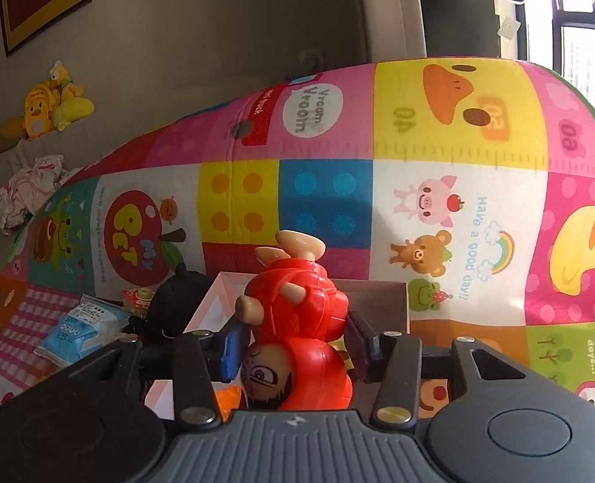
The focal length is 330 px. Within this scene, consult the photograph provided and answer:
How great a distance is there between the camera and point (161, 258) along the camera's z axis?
0.412 m

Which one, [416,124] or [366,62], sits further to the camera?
[366,62]

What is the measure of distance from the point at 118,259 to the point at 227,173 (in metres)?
0.211

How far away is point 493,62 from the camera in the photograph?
1.062ft

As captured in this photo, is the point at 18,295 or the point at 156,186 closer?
the point at 156,186

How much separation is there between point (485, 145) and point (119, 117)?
1114 mm

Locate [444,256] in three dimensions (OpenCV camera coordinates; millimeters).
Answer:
(162, 17, 341)

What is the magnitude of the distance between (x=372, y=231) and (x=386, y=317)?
3.56 inches

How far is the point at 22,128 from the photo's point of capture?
3.692 feet

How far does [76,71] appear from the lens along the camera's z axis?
1081 mm

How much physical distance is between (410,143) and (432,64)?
0.428 feet

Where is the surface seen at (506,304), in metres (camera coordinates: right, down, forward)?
(0.250, 0.077, 0.337)

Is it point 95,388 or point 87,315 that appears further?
point 87,315

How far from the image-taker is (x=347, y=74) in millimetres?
378

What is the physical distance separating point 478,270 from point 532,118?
7.30 inches

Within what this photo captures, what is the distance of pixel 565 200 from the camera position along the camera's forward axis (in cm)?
28.4

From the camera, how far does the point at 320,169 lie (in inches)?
13.54

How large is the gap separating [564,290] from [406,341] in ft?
1.259

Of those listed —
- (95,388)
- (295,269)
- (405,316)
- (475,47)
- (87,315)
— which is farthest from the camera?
(475,47)

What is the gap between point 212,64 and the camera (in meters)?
1.050

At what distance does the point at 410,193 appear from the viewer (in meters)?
0.326

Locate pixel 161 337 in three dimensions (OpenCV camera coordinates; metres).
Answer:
(-0.145, 0.103, 0.324)

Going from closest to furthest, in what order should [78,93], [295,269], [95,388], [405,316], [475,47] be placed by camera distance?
[95,388] < [295,269] < [405,316] < [475,47] < [78,93]
